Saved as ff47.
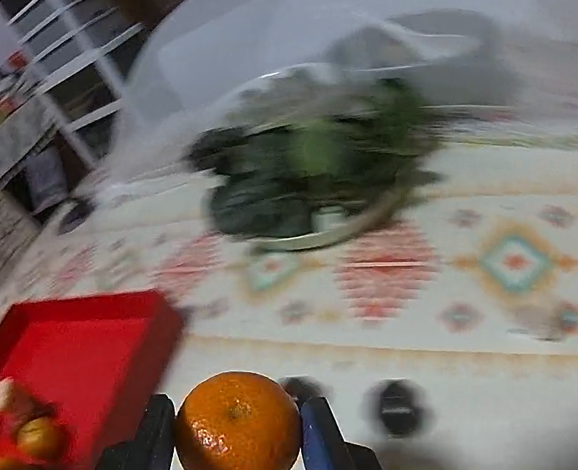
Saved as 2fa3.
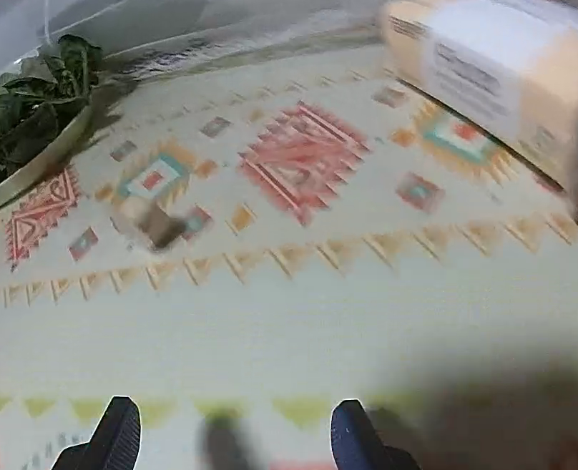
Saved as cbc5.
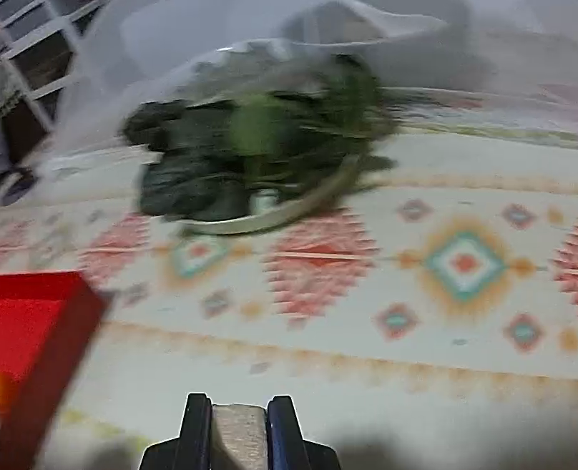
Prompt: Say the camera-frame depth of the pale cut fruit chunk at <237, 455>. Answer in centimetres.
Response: The camera is 9.4 cm from the pale cut fruit chunk at <237, 455>.

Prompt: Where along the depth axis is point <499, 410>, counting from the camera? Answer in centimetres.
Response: Depth: 17.7 cm.

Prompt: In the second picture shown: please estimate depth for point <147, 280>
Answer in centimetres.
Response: 20.2 cm from the camera.

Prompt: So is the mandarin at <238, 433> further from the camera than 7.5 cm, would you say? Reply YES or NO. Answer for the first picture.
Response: YES.

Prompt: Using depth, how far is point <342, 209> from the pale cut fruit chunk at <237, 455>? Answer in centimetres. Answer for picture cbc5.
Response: 23.1 cm

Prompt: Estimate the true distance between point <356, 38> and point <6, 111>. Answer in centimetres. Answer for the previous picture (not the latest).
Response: It's about 27.1 cm.

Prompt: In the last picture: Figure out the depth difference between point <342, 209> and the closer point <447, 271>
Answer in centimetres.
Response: Close to 6.4 cm.

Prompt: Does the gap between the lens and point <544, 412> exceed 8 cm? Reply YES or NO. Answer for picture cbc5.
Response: YES.

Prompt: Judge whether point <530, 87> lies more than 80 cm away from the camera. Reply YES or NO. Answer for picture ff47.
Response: NO.

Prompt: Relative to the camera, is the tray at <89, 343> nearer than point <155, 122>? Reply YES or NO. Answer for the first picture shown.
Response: YES.

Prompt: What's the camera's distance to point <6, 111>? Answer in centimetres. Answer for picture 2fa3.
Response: 26.9 cm.

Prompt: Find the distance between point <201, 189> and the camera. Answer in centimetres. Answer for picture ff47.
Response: 49.5 cm, roughly.

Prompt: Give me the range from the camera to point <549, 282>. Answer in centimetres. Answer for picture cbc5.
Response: I'd say 21.9 cm.

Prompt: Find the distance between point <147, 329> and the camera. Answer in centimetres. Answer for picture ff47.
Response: Roughly 29.2 cm.

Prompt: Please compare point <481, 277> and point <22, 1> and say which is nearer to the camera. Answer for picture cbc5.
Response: Looks like point <481, 277>.

